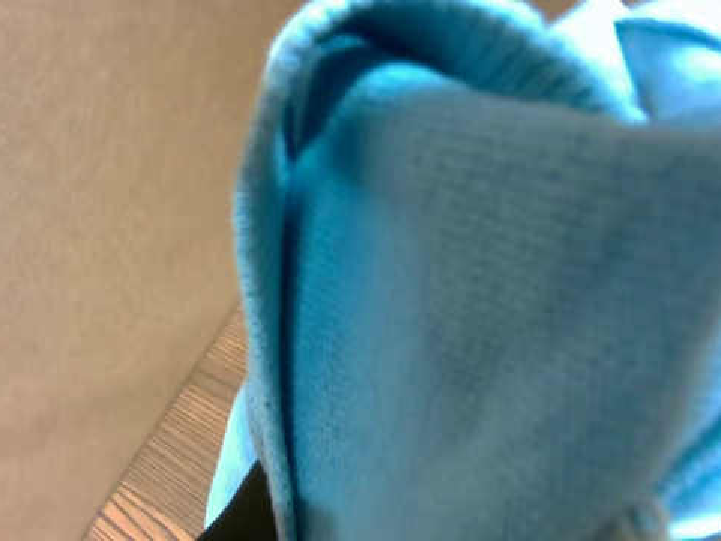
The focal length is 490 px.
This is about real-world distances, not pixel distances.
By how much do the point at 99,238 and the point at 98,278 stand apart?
0.028 metres

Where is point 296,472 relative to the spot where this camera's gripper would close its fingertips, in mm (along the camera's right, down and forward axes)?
(-6, -4, -24)

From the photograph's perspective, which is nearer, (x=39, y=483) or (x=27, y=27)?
(x=27, y=27)

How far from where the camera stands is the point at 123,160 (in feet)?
0.950

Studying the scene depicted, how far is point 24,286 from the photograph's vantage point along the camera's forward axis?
0.869 feet

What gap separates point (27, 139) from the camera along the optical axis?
23.5 cm

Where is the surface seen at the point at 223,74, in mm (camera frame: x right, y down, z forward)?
(-94, -135, 332)

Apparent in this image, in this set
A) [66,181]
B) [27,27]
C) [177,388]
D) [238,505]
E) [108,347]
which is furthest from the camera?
[177,388]

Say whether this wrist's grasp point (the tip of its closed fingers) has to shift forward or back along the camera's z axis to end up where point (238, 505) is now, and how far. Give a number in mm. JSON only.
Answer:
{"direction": "back", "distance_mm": 34}

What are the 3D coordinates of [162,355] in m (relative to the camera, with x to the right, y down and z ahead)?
(-0.162, 0.070, 0.395)

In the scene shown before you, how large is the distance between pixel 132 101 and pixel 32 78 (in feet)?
0.190

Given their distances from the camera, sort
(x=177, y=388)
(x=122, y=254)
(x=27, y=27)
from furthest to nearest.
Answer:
1. (x=177, y=388)
2. (x=122, y=254)
3. (x=27, y=27)

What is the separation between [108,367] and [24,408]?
60mm

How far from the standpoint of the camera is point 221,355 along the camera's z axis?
1.457 ft

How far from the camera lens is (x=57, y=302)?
0.942 feet

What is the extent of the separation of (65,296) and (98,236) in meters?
0.042

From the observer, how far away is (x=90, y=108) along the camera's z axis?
10.14 inches

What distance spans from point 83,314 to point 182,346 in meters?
0.115

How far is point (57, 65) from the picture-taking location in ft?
0.768

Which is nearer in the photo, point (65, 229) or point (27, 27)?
point (27, 27)

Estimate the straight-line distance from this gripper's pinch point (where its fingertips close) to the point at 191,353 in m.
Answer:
0.368

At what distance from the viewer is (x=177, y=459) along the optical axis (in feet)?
1.334

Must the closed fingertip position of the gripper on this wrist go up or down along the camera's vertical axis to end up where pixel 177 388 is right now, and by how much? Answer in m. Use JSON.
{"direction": "down", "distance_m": 0.071}

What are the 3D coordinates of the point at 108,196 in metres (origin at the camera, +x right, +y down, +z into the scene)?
(-0.152, -0.045, 0.290)

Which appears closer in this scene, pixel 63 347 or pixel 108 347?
pixel 63 347

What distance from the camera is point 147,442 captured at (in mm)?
417

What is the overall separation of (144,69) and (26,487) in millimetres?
286
